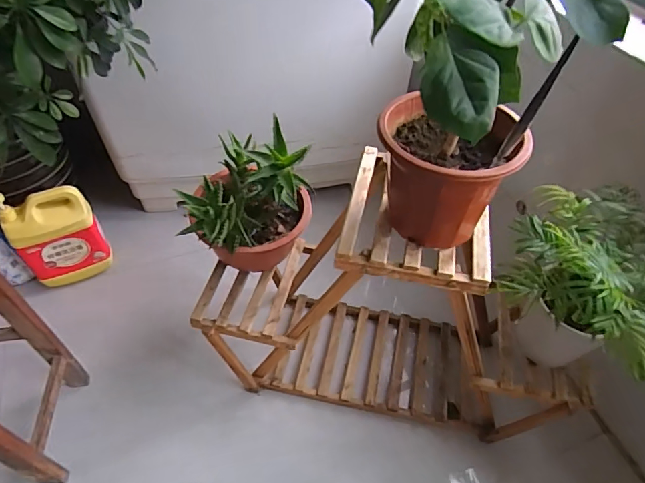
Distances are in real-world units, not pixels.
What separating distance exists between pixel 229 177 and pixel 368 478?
0.686m

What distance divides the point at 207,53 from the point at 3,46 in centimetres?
43.1

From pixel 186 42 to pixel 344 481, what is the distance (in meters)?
1.042

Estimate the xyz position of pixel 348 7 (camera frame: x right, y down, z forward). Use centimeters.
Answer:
(6.0, -53.2, 98.3)

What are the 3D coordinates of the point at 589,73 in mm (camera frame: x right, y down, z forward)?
(563, -354, 914)

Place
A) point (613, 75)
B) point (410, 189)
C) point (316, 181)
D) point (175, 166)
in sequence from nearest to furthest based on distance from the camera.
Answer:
1. point (410, 189)
2. point (613, 75)
3. point (175, 166)
4. point (316, 181)

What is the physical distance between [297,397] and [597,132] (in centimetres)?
90.2

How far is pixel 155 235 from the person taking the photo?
1.304 meters

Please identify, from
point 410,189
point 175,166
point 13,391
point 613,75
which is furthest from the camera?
point 175,166

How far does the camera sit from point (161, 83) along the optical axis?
1080mm

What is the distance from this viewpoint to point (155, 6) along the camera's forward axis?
3.090 ft

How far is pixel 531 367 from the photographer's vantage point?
2.672 feet

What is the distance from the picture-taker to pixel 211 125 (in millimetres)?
1159

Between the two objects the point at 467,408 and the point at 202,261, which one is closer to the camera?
the point at 467,408

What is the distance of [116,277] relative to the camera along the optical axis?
120.8cm

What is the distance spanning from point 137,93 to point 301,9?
45.2 centimetres

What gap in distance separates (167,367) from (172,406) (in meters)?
0.094

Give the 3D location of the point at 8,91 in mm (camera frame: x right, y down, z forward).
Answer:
(-596, -286, 823)

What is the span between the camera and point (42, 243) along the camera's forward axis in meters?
1.047

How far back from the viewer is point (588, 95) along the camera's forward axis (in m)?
0.939

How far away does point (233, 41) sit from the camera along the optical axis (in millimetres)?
1031

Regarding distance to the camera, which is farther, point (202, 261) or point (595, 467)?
point (202, 261)

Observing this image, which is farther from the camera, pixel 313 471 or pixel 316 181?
pixel 316 181
